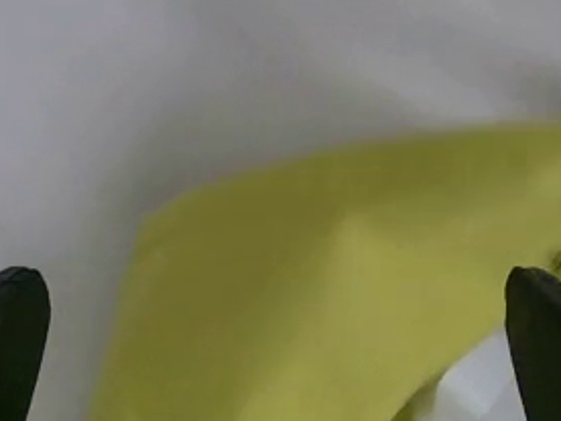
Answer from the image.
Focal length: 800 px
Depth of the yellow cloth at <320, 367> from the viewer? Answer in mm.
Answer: 240mm
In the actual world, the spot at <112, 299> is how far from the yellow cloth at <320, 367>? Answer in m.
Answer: 0.137m
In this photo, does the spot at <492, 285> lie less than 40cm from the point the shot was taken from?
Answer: yep
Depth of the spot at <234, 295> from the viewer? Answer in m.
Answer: 0.249m
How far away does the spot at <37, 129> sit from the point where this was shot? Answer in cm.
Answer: 34.1cm
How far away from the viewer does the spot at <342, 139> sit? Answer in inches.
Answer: 14.2in
